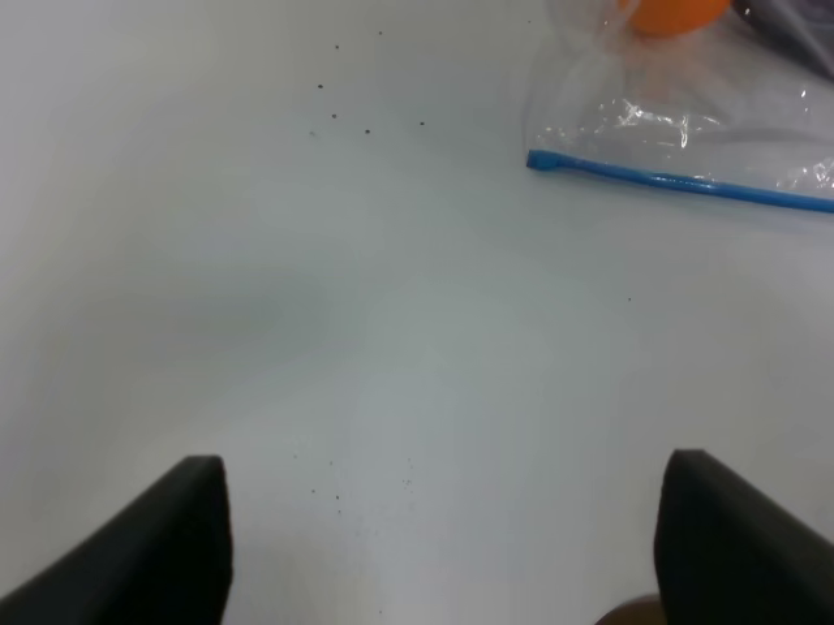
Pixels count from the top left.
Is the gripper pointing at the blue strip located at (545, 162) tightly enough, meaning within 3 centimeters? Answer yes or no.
no
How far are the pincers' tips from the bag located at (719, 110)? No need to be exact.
44 centimeters
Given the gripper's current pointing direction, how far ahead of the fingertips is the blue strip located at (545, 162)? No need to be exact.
36 centimeters
